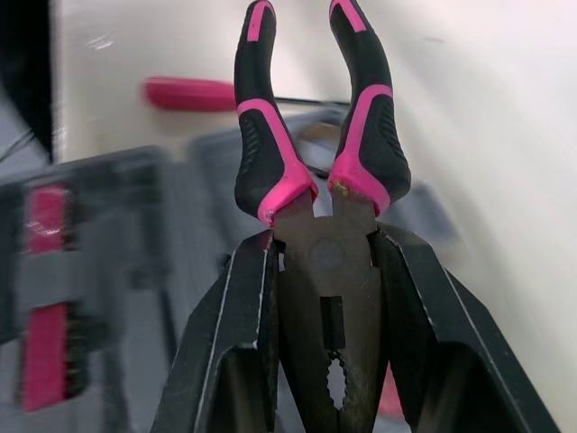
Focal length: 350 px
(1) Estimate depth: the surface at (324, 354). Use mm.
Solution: roughly 71 mm
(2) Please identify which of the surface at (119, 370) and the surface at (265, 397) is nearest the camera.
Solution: the surface at (265, 397)
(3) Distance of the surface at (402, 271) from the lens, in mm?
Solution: roughly 68 mm
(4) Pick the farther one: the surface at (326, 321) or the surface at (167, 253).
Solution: the surface at (167, 253)
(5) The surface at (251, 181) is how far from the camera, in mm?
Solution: roughly 91 mm
